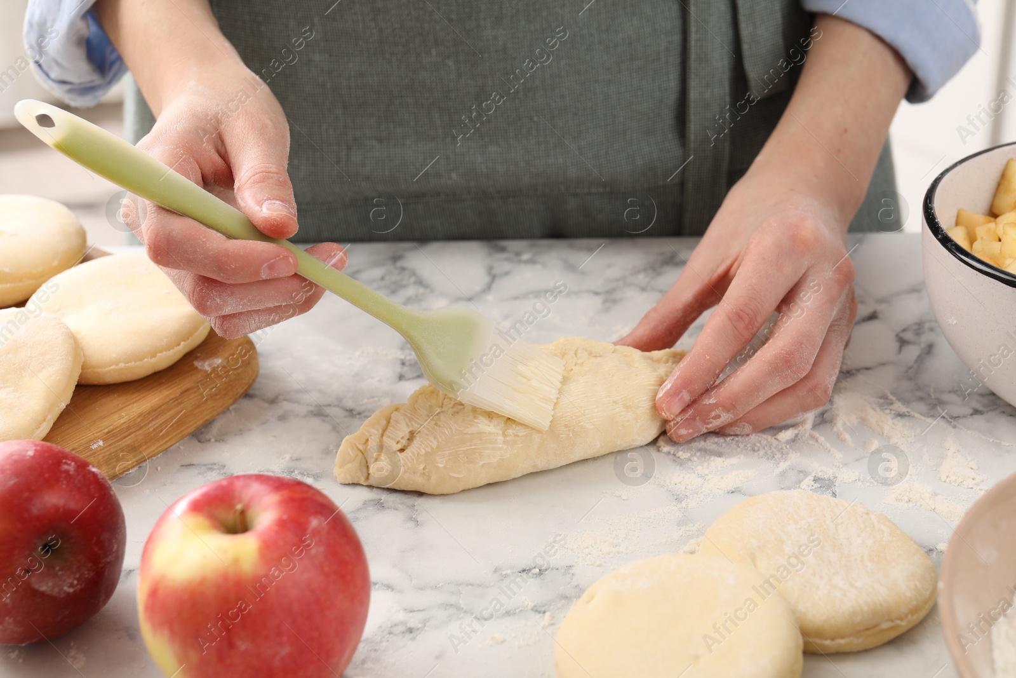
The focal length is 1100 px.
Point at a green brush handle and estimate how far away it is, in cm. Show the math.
Pixel: (185, 197)
Endpoints: (18, 106), (407, 319)
Span in pixels = sqrt((407 - 18)^2 + (319 - 106)^2) = 443 px
Physical span ≈ 13.5 cm
Distance = focal length * physical span / span in pixels = 1100 * 13.5 / 443 = 33.5 cm
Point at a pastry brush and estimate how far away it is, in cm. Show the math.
Pixel: (433, 335)
Endpoints: (18, 103), (555, 401)
Span in pixels = sqrt((555 - 18)^2 + (401 - 103)^2) = 614 px
Physical span ≈ 21.7 cm
Distance = focal length * physical span / span in pixels = 1100 * 21.7 / 614 = 38.9 cm
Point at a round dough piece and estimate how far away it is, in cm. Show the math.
Pixel: (829, 565)
Endpoints: (724, 515), (927, 612)
Span in pixels = sqrt((927 - 724)^2 + (612 - 515)^2) = 225 px
Physical span ≈ 7.0 cm
Distance = focal length * physical span / span in pixels = 1100 * 7.0 / 225 = 34.2 cm
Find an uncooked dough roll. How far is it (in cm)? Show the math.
Pixel: (506, 443)
Endpoints: (335, 471), (683, 355)
Span in pixels = sqrt((683 - 335)^2 + (471 - 355)^2) = 367 px
Physical span ≈ 13.3 cm
Distance = focal length * physical span / span in pixels = 1100 * 13.3 / 367 = 39.9 cm
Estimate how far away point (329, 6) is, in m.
0.48
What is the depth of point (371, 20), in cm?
48.1
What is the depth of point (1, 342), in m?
0.41
